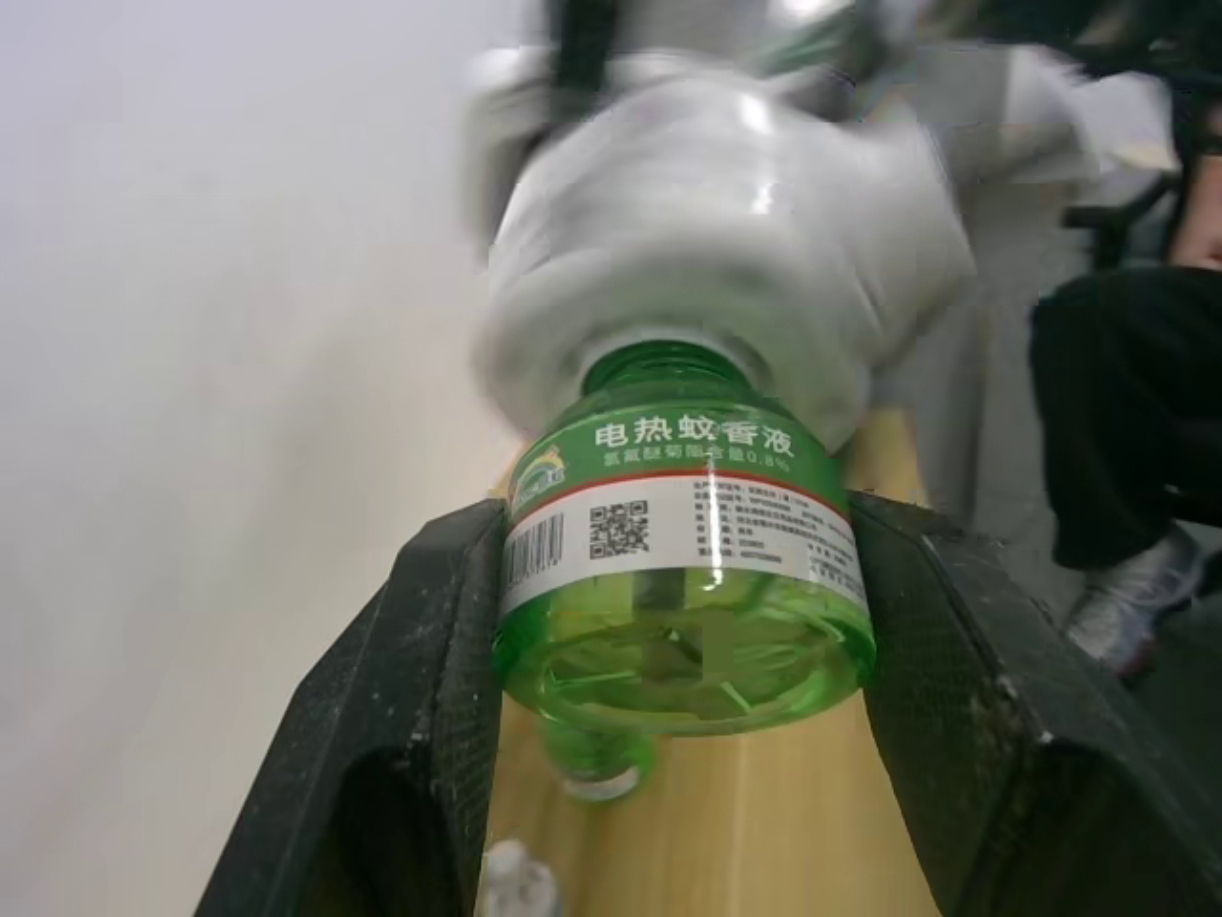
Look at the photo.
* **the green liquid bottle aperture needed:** 3.8 cm
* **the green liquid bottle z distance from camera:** 6.9 cm
